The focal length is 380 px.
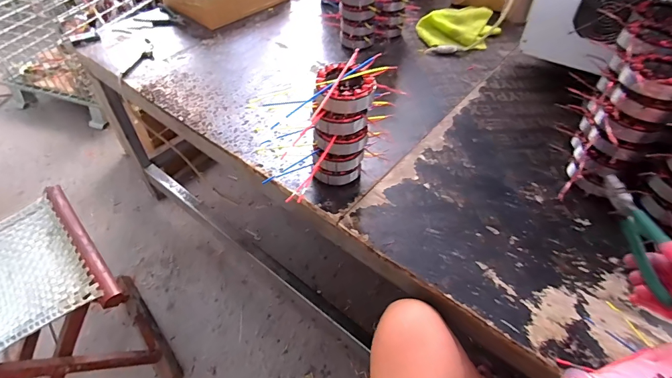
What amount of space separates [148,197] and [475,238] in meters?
1.162

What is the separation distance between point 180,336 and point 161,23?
85.7cm

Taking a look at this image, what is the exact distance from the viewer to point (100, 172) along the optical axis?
1.447 metres

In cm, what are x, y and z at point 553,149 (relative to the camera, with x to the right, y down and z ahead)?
(41.4, -7.7, 72.5)

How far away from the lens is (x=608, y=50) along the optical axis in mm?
723

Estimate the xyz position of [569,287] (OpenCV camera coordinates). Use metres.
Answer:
(0.325, 0.137, 0.537)

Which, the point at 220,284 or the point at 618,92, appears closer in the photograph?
the point at 618,92

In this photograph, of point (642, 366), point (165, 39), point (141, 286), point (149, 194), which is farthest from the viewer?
point (149, 194)

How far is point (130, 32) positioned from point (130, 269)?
2.259 feet

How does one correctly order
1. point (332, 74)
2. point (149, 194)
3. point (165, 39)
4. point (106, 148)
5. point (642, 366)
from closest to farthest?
1. point (642, 366)
2. point (332, 74)
3. point (165, 39)
4. point (149, 194)
5. point (106, 148)

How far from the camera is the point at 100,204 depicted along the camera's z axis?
133.1 centimetres

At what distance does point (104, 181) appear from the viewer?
1411 mm

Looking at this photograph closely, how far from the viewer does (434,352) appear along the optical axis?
0.487m

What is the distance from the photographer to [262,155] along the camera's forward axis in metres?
0.704

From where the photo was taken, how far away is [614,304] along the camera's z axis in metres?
0.524

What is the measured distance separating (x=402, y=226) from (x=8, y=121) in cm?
183.6

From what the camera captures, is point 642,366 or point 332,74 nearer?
point 642,366

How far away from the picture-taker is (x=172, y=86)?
2.772 feet

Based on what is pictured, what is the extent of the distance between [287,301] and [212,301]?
220 mm

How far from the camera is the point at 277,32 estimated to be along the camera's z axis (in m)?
1.030

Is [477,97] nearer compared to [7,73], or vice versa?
[477,97]

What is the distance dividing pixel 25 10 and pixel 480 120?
154.7 cm

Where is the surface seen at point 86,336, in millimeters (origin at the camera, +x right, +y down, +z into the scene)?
(-663, 391, 1032)
